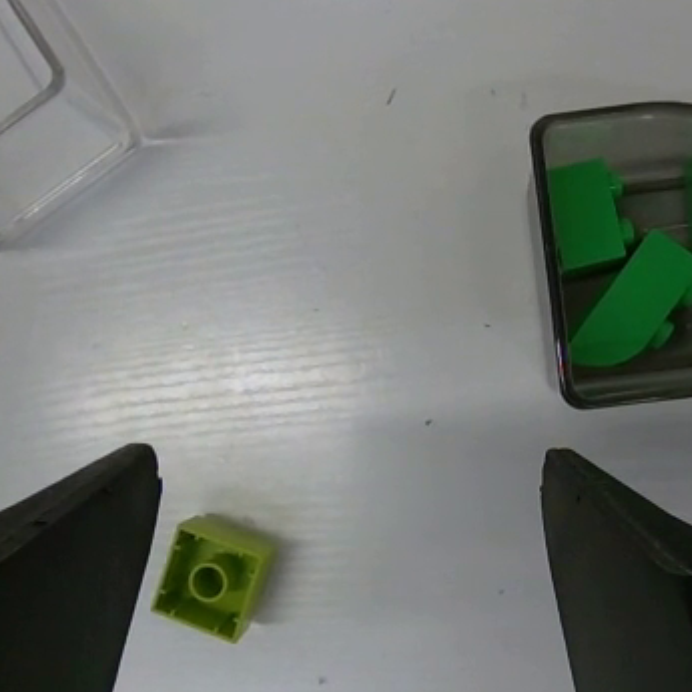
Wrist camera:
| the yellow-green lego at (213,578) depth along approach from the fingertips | 0.038 m |
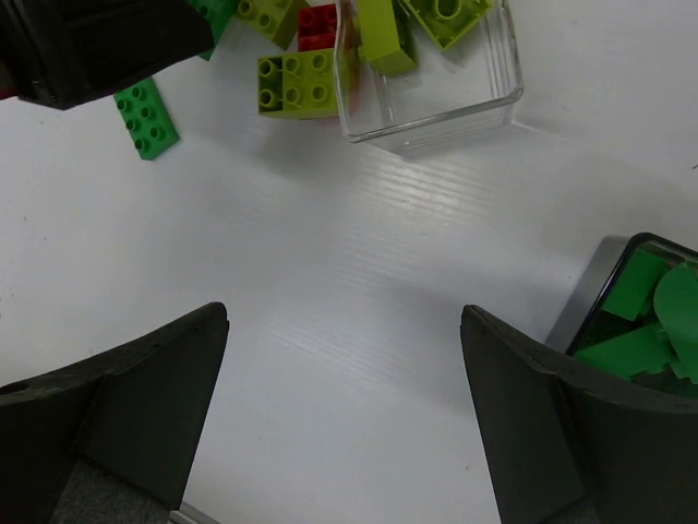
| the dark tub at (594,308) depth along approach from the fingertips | 0.023 m |
